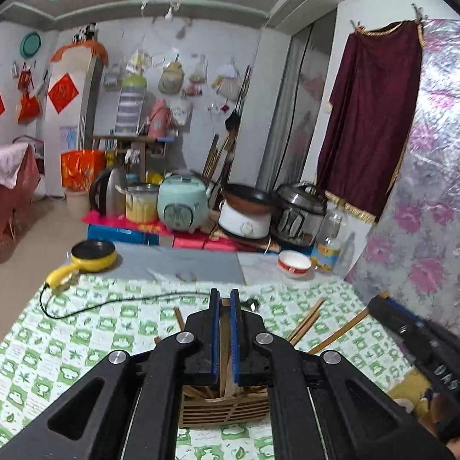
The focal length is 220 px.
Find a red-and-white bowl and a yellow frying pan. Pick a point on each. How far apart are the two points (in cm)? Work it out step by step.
Red-and-white bowl: pixel (293, 264), depth: about 70.9 cm
Yellow frying pan: pixel (91, 254), depth: about 56.3 cm
Gap across the image: about 63.3 cm
Depth gap = 70.9 - 56.3 = 14.6 cm
Distance = sqrt(gap across the image^2 + depth gap^2) = sqrt(63.3^2 + 14.6^2) = 65.0 cm
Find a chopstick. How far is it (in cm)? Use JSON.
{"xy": [303, 323], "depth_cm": 24.7}
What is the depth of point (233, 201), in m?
0.832
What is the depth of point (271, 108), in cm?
185.7
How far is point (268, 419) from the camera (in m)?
0.269
